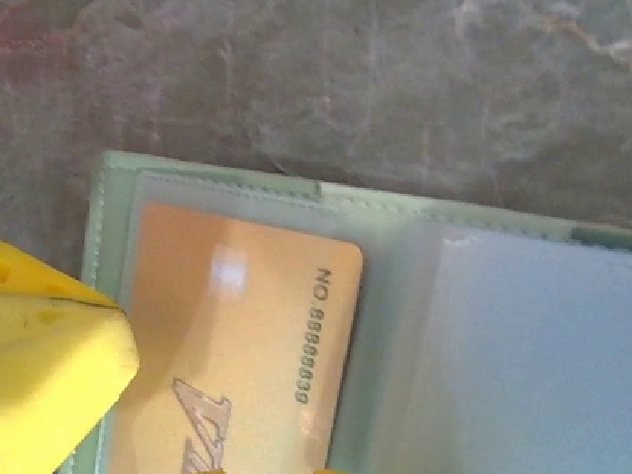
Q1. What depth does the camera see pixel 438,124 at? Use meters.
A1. Approx. 0.105 m.

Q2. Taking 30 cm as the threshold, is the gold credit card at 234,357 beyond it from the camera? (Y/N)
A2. N.

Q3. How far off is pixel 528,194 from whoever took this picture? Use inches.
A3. Approx. 3.8 in.

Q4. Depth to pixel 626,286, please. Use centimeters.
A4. Approx. 8.4 cm.

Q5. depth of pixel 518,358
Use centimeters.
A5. Approx. 8.9 cm.

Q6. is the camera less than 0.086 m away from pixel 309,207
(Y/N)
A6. N.

